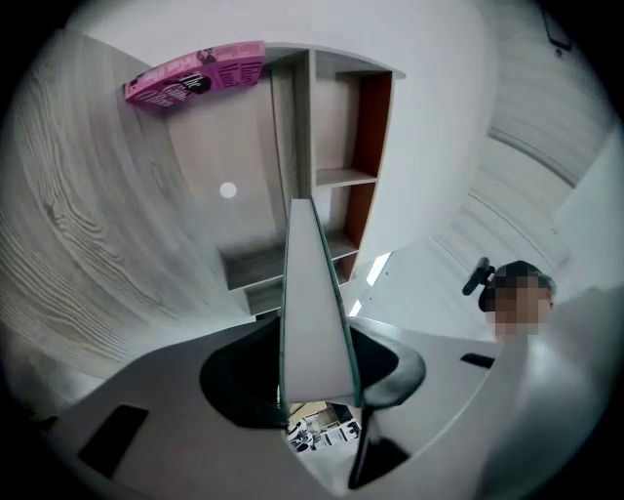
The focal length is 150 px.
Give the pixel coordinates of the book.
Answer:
[314,292]

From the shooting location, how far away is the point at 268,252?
0.640 m

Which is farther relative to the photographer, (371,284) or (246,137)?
(371,284)

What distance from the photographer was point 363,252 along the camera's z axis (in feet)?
3.072

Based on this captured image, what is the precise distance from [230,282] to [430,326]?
307.9 centimetres

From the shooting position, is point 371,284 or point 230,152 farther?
point 371,284

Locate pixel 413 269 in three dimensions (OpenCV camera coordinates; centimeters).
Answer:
(171.2, 35.6, 214.9)

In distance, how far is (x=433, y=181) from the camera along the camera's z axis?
71.6 centimetres

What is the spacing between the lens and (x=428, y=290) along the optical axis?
1946mm

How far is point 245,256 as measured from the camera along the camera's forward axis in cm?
60.6

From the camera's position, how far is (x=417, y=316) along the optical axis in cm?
223.8

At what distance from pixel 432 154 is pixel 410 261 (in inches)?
80.26

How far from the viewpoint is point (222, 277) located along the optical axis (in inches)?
18.69

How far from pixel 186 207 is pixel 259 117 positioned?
0.310m

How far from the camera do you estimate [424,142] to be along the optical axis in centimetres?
51.0

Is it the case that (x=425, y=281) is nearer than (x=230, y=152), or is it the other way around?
(x=230, y=152)

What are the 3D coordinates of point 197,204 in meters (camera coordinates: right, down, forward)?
(-0.354, -0.135, 0.385)

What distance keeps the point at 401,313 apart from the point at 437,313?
881 millimetres
